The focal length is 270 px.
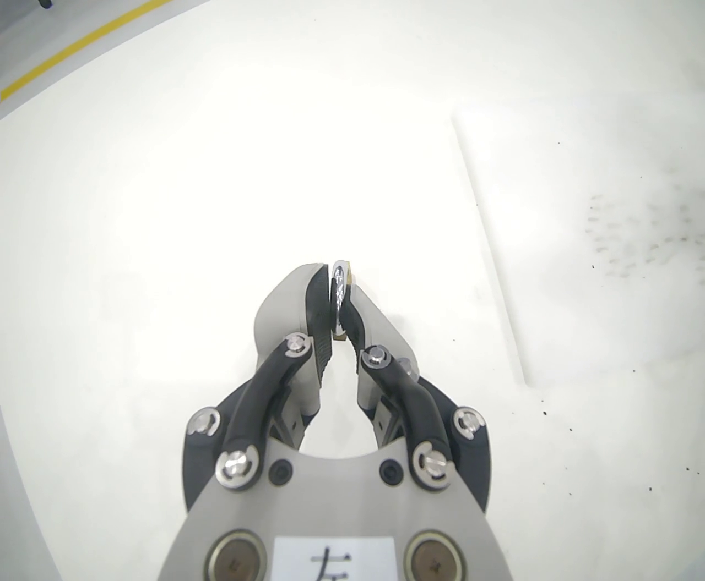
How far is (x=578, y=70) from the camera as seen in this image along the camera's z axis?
191 mm

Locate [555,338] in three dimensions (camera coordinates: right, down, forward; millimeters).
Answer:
(141, 31, 169)

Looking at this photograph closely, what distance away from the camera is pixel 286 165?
19.3 cm

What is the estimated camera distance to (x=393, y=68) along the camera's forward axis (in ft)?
0.66

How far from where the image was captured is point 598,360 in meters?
0.17

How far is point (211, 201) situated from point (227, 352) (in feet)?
0.37

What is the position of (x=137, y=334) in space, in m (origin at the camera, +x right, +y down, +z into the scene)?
(-0.146, 0.031, 0.182)

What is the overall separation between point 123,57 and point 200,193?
17.2cm

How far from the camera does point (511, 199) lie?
0.18 m

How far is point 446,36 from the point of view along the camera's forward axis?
0.20 meters

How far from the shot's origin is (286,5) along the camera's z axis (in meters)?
0.22

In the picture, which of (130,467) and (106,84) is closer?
(130,467)

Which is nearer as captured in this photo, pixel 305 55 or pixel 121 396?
pixel 121 396

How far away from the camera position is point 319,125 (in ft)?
0.64

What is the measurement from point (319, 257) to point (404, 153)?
98 millimetres

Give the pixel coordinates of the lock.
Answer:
(337, 300)

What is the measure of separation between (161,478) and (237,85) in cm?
30.0

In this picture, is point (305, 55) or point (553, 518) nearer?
point (553, 518)
